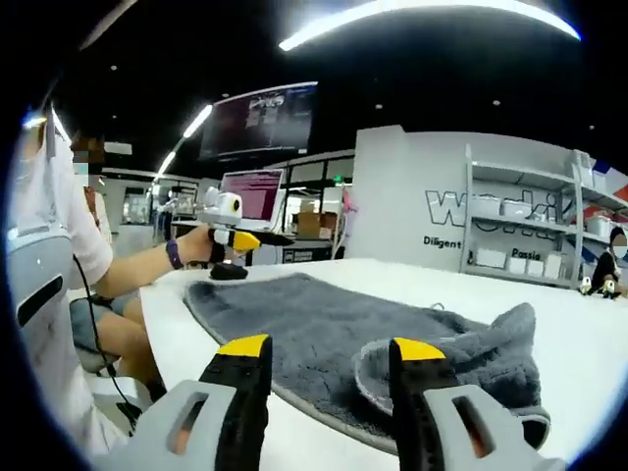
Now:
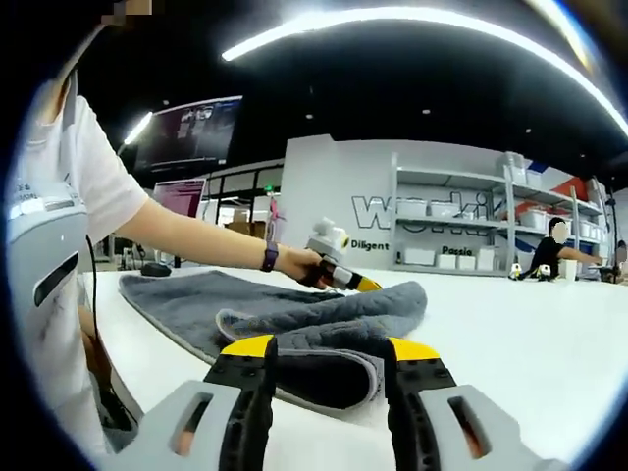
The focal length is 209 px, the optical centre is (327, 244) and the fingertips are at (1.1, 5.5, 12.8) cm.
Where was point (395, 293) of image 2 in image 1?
[521, 323]
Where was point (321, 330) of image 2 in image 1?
[480, 377]
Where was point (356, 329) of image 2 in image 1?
[515, 374]
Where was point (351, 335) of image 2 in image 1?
[511, 381]
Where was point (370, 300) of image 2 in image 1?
[505, 334]
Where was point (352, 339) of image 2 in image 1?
[513, 385]
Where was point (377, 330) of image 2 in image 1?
[531, 374]
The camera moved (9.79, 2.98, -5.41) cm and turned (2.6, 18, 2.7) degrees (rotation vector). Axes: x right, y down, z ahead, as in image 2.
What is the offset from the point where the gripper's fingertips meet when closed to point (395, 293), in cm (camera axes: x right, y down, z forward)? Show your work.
Match in image 1: (521, 323)
Lens distortion: too large to triangulate
Estimated depth ≈ 30.9 cm
Right of the camera ≈ 10.8 cm
Down from the camera ≈ 7.7 cm
From the fingertips = (right, down, depth) - fingertips = (10.8, 7.7, 30.9) - (1.1, 5.5, 12.8) = (9.7, 2.2, 18.1) cm
Between the fingers? no
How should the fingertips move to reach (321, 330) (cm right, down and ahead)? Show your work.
Match in image 1: (480, 377)
Lens distortion: too large to triangulate
Estimated depth ≈ 19.9 cm
Right of the camera ≈ -0.6 cm
Down from the camera ≈ 8.7 cm
From the fingertips = (right, down, depth) - fingertips = (-0.6, 8.7, 19.9) - (1.1, 5.5, 12.8) = (-1.7, 3.2, 7.1) cm
Between the fingers? no
